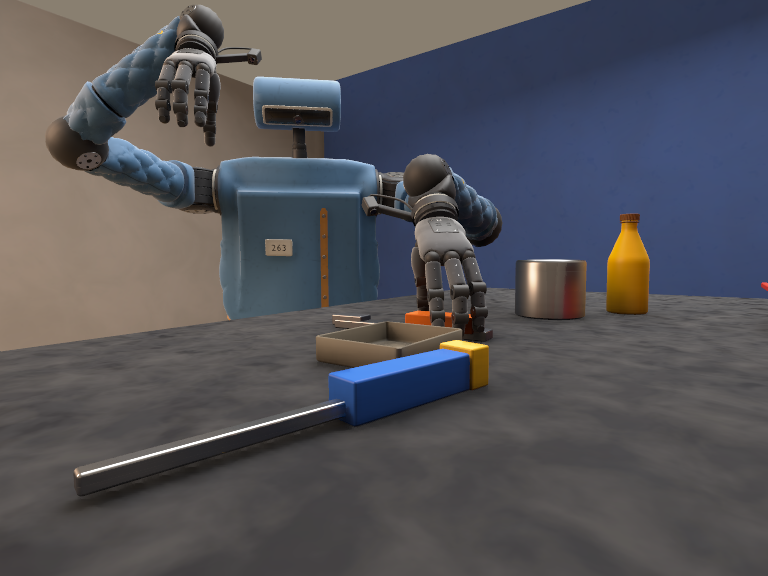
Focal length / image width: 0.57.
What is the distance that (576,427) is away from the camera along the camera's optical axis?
0.26m

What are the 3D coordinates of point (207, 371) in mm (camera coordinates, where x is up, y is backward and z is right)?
(-74, -398, -156)

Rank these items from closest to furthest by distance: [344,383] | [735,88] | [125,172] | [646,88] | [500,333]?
[344,383]
[500,333]
[125,172]
[735,88]
[646,88]

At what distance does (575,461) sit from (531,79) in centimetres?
317.2

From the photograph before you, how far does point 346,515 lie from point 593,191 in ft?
9.67

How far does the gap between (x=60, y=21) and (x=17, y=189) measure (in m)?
0.96

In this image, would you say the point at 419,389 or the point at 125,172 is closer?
the point at 419,389

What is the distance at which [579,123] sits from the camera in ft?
9.06

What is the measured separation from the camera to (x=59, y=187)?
97.41 inches

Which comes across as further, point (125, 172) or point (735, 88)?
point (735, 88)

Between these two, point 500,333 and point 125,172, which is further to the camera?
point 125,172

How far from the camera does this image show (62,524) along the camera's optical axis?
171 millimetres

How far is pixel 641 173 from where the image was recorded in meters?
2.58

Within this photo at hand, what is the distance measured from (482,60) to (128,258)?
2.67 m

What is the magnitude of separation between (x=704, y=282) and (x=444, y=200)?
2.48m

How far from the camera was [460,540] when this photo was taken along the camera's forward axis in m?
0.16

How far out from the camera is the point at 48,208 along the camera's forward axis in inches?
95.94

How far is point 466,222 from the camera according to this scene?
2.535 ft

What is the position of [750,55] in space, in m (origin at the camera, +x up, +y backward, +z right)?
(1.175, -2.274, 1.853)

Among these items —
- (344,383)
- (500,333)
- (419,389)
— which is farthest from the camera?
(500,333)

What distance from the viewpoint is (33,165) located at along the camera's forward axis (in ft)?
7.80

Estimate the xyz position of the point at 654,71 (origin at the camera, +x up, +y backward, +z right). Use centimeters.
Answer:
(121.2, -251.8, 151.4)

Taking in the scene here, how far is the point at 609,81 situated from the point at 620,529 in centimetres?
307.1
